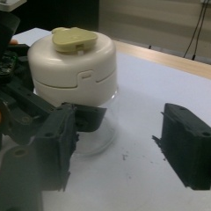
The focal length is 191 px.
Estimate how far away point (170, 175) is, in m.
0.19
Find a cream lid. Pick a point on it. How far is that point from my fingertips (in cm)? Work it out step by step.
Where the fingertips would meet: pixel (117, 120), depth ≈ 11.2 cm
Cream lid: pixel (73, 66), depth ≈ 14.3 cm
Ahead = object depth − fingertip depth = 14.3 − 11.2 = 3.1 cm
Right of the fingertips ≈ -3.0 cm
Down from the fingertips ≈ -3.8 cm
Distance = √(ahead² + right² + down²) = √(3.1² + (-3.0)² + (-3.8)²) = 5.7 cm
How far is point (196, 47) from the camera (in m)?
1.34
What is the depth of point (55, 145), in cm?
7.0
